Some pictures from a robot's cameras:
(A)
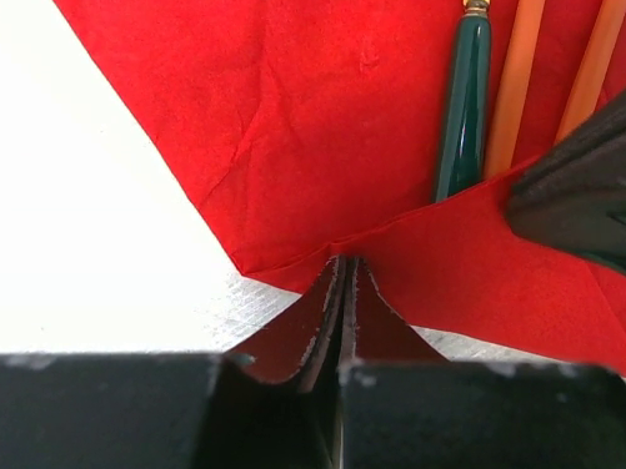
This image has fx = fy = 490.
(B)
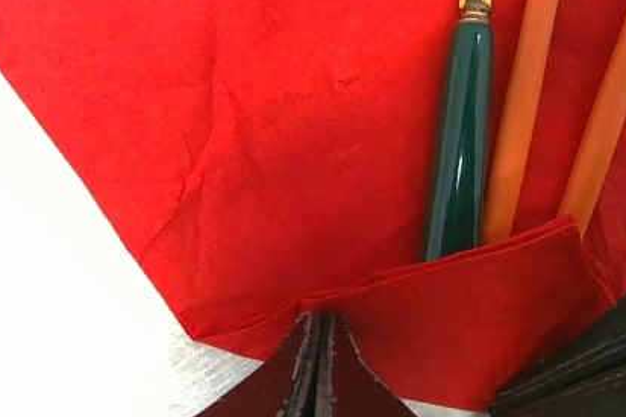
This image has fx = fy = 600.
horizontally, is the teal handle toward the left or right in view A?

right

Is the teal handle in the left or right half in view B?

right

